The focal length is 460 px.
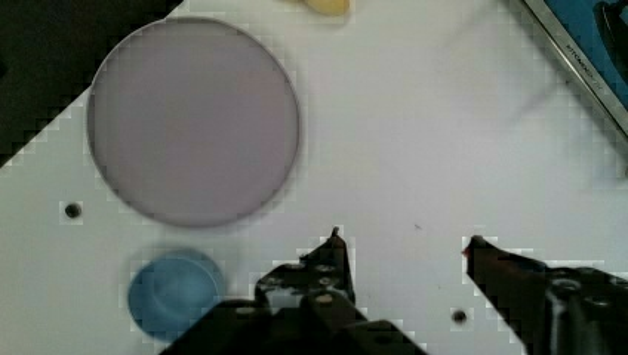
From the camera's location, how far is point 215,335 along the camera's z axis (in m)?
0.095

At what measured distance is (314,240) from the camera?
0.550 meters

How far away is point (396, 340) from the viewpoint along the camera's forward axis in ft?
0.279

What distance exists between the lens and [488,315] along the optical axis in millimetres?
538

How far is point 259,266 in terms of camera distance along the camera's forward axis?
1.804 feet

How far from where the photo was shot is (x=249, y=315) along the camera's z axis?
0.335ft

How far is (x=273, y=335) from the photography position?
0.344ft

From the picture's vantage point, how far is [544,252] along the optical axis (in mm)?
542

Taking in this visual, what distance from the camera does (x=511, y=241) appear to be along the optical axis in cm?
54.4
